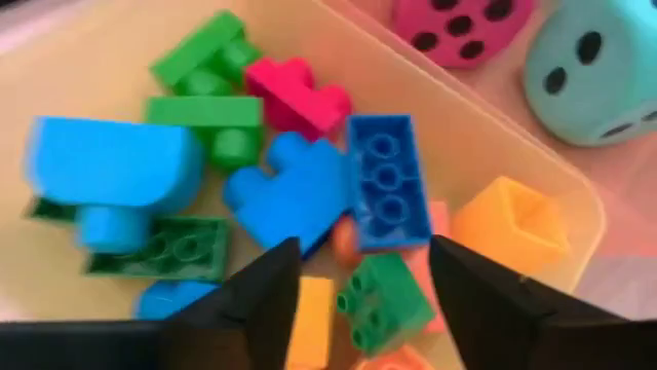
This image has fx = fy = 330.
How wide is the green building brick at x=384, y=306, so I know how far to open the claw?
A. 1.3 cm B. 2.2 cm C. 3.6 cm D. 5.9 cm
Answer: C
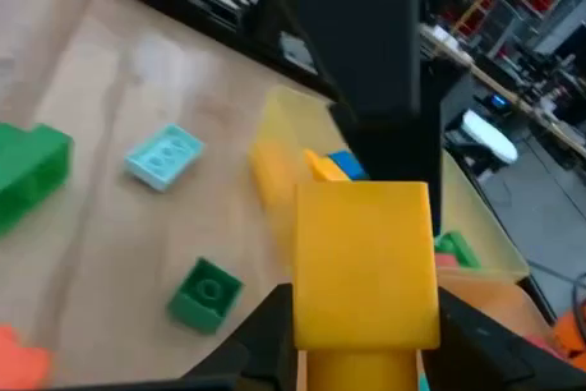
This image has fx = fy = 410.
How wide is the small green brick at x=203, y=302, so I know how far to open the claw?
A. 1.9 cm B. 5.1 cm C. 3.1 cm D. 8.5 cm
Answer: C
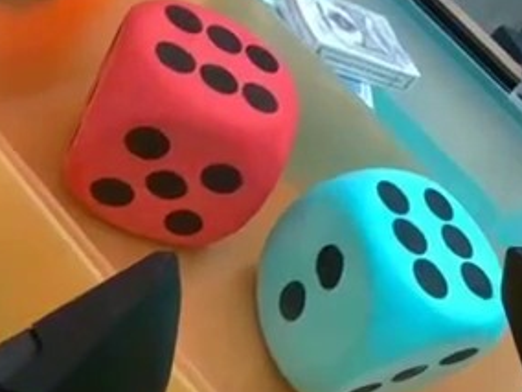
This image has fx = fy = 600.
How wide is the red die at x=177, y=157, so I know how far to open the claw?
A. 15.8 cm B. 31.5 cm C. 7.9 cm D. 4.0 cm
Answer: C
